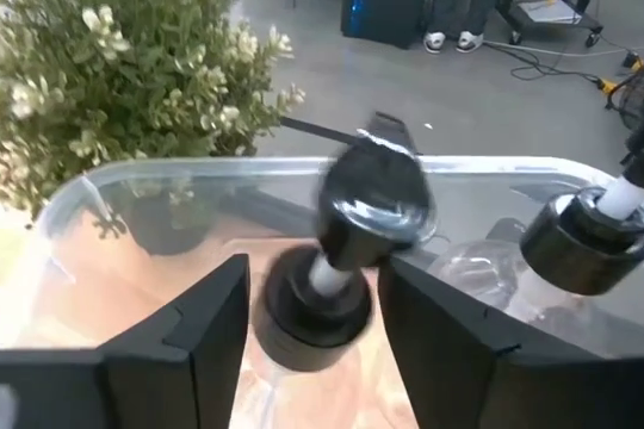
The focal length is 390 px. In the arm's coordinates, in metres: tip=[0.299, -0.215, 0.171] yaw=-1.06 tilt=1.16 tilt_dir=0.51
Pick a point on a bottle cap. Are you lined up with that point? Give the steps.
Bottle cap: pixel (358, 215)
Where the gripper would land, going straight down: (316, 277)
Error right in the image ≈ 0.009 m
Error up in the image ≈ 0.002 m
Image right, in the arm's axes = (cos(yaw), sin(yaw)) = (cos(-1.06), sin(-1.06)) = (0.489, -0.872)
Image up, in the arm's axes = (-sin(yaw), cos(yaw)) = (0.872, 0.489)
Move = error right * image right + error up * image up = 0.009 * (0.489, -0.872) + 0.002 * (0.872, 0.489) = (0.006, -0.007) m
Target = tip + move = (0.299, -0.215) + (0.006, -0.007) = (0.305, -0.222) m
Distance to move = sqrt(0.006^2 + (-0.007)^2) = 0.009 m
Lined up (within 0.02 m)? 0.009 < 0.02, so yes
